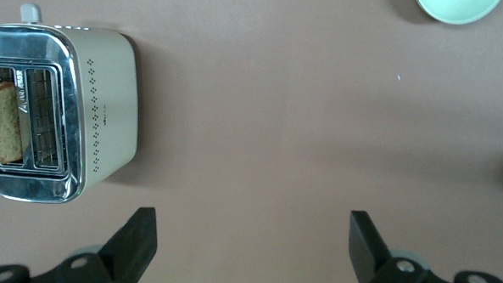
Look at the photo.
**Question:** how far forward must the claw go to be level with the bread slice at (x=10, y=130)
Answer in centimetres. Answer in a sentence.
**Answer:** The approach depth from the fingertips to the bread slice at (x=10, y=130) is about 28 centimetres.

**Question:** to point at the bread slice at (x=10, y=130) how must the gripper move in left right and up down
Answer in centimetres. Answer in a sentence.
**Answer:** The end effector points straight at the bread slice at (x=10, y=130) after shifting 35 centimetres to the left and 0 centimetres up.

